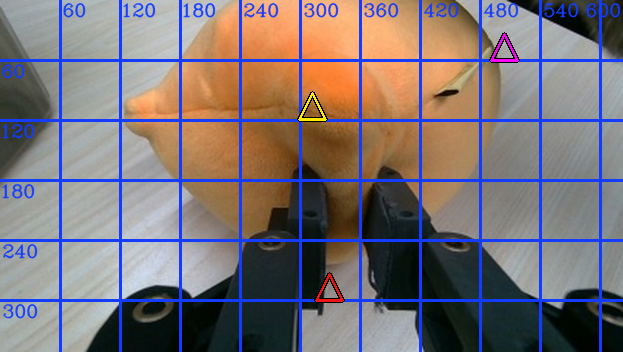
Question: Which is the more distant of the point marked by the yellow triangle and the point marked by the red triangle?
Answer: the point marked by the red triangle

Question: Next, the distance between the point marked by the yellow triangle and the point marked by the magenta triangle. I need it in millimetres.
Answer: 279 millimetres

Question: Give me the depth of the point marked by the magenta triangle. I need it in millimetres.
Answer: 283 millimetres

